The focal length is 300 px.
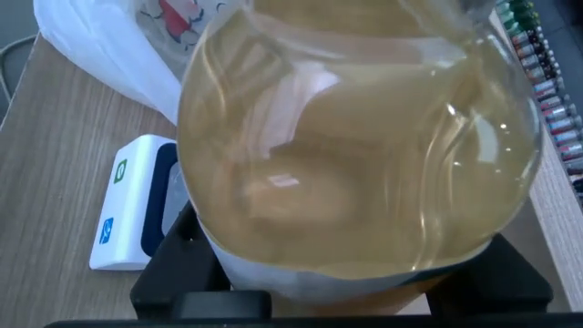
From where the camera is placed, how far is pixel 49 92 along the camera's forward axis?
229 millimetres

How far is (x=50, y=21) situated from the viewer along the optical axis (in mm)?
233

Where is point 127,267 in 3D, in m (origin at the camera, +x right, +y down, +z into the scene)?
(-0.123, 0.078, 0.221)

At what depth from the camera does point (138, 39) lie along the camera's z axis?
0.227m

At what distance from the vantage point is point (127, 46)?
22.7 cm

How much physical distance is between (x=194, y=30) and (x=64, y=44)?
143 millimetres

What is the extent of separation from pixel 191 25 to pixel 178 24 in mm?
15

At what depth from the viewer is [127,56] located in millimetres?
231

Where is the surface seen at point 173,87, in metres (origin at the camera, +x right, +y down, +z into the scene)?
(-0.099, -0.065, 0.250)

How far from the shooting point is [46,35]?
0.244m

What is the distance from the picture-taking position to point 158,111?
28.6 cm

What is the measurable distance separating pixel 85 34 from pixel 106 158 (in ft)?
0.322

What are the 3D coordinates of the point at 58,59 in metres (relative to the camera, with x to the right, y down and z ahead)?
(-0.190, -0.085, 0.239)

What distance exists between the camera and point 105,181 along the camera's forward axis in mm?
243

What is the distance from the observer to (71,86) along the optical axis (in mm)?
241
